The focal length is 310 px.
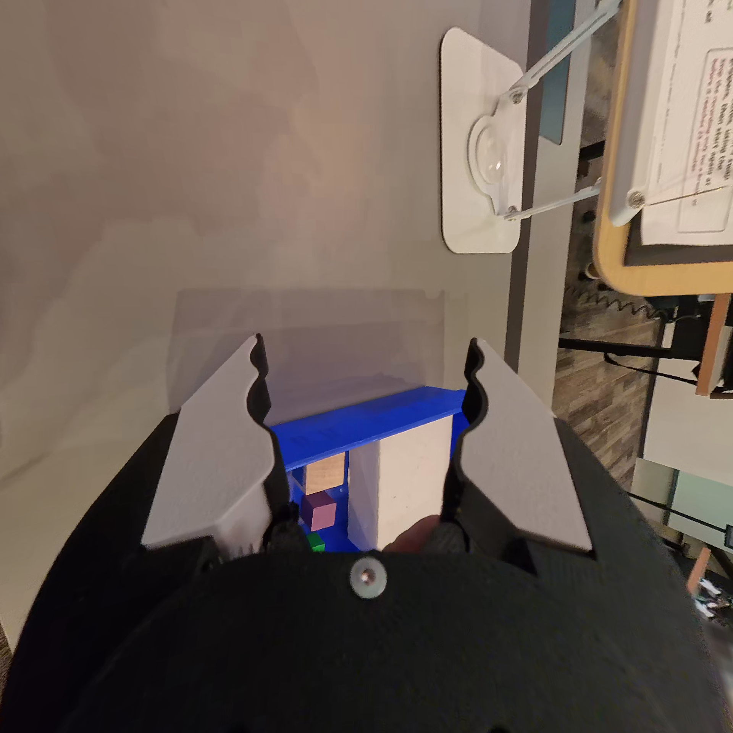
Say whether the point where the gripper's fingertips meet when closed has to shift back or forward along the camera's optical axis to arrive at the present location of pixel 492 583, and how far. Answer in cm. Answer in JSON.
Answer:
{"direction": "back", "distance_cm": 10.3}

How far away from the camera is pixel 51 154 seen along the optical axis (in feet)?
0.589

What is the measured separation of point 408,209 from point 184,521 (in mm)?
353

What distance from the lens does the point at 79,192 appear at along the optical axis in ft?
0.620

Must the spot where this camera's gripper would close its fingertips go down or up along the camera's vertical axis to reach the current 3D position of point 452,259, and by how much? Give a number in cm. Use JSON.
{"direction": "up", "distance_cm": 12.1}

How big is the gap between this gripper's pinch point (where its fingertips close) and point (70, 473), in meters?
0.225

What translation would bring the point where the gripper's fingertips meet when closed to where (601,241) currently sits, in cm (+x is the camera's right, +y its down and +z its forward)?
(20.9, -9.7, 12.2)

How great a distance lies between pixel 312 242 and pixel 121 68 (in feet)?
0.505

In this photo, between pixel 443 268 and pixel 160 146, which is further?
pixel 443 268

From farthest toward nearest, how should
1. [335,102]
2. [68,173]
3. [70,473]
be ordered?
1. [335,102]
2. [70,473]
3. [68,173]

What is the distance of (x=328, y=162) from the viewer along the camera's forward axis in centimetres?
27.6

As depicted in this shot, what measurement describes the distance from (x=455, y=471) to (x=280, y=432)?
21.4cm

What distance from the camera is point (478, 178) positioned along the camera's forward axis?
1.250ft

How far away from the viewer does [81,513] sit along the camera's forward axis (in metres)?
0.214

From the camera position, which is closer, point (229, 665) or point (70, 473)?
point (229, 665)

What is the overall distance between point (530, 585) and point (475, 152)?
44.6 cm

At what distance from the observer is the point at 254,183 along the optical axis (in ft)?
0.802

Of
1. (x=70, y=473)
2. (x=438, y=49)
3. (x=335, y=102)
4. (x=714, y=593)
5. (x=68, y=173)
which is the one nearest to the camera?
(x=68, y=173)

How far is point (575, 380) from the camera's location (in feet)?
7.986

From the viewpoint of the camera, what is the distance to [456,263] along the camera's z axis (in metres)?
0.396

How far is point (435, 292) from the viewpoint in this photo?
1.254ft

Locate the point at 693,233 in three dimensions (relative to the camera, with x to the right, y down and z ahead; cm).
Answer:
(27.3, -11.1, 25.7)

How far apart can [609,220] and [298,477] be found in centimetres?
36.0

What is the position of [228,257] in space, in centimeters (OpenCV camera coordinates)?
(-10.9, -8.6, 24.2)

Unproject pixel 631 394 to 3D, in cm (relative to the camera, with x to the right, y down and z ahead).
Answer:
(291.7, 31.3, 338.9)

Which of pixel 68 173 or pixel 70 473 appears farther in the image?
pixel 70 473

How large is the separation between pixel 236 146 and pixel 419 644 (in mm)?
300
